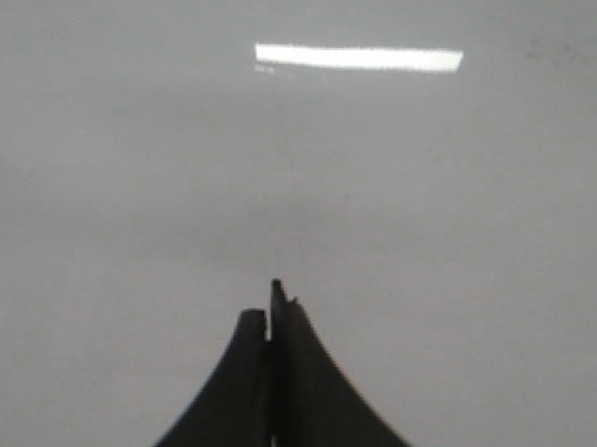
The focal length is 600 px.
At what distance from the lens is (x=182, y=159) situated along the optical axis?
355 mm

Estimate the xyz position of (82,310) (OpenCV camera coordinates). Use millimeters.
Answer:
(-137, 55, 381)

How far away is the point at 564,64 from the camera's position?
1.114ft

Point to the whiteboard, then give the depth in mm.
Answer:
[122, 216], 365 mm

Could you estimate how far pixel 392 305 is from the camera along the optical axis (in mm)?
377

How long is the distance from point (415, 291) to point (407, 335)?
0.029 metres

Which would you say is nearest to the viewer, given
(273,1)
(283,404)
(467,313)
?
(283,404)

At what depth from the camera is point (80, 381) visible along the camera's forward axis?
0.394 meters

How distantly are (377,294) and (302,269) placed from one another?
4.8 cm

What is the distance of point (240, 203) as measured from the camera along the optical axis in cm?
36.2

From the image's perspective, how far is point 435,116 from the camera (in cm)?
34.7

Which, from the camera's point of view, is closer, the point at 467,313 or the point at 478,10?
the point at 478,10

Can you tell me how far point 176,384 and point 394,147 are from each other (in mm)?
204

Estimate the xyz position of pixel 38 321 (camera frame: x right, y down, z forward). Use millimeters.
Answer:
(-166, 62, 383)

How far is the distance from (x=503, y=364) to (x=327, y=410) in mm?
334

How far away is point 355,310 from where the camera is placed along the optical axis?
0.378 meters

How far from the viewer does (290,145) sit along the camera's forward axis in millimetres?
353

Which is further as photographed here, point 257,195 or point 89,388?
point 89,388
